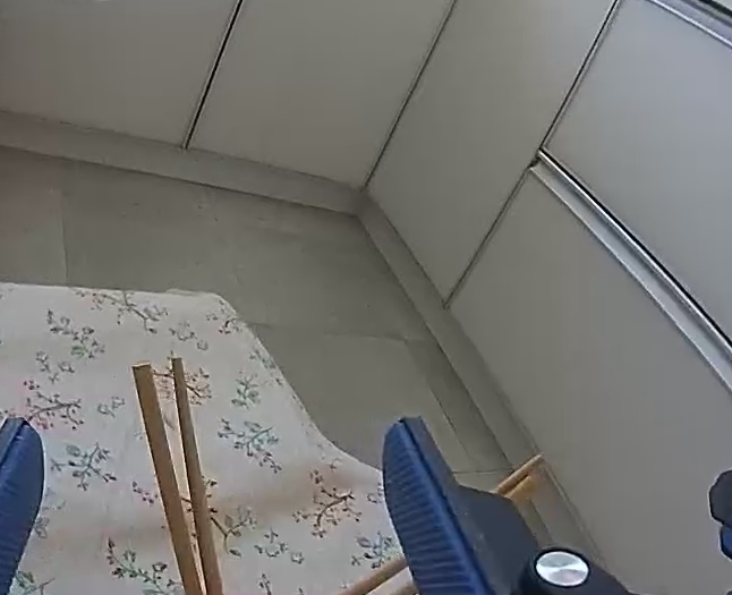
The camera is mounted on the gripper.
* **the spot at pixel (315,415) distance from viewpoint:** 99.3 centimeters
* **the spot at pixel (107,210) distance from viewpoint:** 115.2 centimeters
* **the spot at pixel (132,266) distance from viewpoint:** 106.4 centimeters
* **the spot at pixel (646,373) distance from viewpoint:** 87.1 centimeters
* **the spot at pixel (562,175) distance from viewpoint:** 103.4 centimeters
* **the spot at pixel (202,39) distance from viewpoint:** 114.0 centimeters
